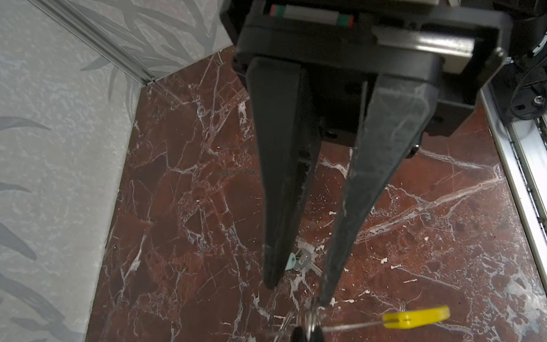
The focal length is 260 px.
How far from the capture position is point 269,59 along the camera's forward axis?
96mm

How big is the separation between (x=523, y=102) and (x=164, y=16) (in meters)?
0.721

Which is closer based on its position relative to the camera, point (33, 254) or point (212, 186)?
point (212, 186)

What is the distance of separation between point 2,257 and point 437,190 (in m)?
0.692

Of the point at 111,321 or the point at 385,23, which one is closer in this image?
the point at 385,23

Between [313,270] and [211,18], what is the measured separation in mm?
599

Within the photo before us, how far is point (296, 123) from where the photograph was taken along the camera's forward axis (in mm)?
96

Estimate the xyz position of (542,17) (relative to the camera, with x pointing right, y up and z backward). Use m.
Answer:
(0.272, 0.146, -0.239)

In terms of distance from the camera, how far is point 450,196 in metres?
0.286

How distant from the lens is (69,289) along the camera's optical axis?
55.4 cm

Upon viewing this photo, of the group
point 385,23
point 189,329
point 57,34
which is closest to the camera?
point 385,23

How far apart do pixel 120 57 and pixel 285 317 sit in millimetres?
735

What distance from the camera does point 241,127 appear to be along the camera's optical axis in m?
0.516

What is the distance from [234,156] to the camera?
0.496m

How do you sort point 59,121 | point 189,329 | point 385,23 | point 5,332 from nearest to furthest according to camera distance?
point 385,23, point 189,329, point 5,332, point 59,121

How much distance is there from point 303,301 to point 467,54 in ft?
1.050

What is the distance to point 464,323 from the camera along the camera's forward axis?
235mm

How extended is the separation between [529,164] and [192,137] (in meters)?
0.556

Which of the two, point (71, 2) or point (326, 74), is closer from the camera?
point (326, 74)

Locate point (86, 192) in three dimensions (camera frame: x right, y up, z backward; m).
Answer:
(-0.397, -0.048, -0.625)

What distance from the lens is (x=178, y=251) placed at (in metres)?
0.479

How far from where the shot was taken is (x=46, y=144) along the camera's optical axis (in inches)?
23.36

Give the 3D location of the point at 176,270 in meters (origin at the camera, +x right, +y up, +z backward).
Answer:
(-0.164, -0.163, -0.466)
